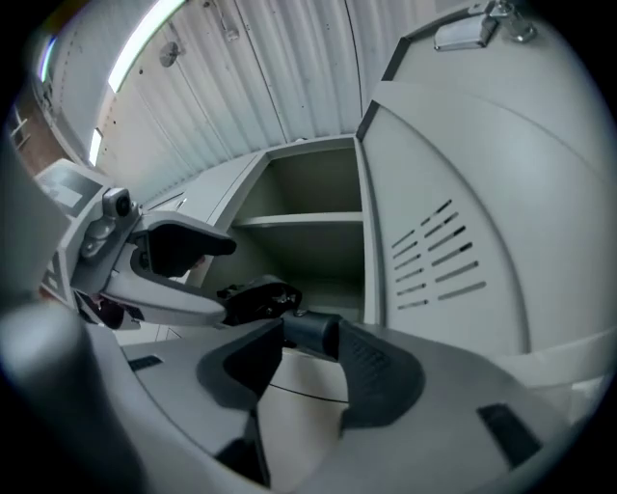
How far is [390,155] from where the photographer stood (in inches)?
5.95

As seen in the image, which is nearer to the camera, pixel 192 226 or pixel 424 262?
pixel 424 262

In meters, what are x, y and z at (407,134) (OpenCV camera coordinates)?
(0.103, -0.117, 0.114)

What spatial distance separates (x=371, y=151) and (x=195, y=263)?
0.323 m

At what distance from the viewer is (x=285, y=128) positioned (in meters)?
1.148

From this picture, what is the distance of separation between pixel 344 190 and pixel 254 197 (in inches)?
10.20

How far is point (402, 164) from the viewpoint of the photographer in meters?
0.124

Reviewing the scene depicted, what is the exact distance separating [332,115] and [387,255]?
4.758ft

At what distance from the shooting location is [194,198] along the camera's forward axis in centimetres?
33.4

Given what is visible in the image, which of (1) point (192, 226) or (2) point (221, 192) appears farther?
(2) point (221, 192)

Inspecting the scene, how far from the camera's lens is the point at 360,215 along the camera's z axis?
0.754 ft

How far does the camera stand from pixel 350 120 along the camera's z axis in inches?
40.63

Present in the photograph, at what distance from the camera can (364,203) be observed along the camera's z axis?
174 mm

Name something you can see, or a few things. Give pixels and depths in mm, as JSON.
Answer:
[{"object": "open locker", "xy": [318, 188], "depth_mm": 430}, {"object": "shelf", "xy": [289, 220], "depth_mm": 259}]

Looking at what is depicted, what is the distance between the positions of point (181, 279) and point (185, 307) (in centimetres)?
15.4

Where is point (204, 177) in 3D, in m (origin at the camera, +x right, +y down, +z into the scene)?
(-0.360, -0.236, 0.411)

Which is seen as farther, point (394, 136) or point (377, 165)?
point (377, 165)

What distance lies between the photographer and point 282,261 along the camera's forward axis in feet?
1.313
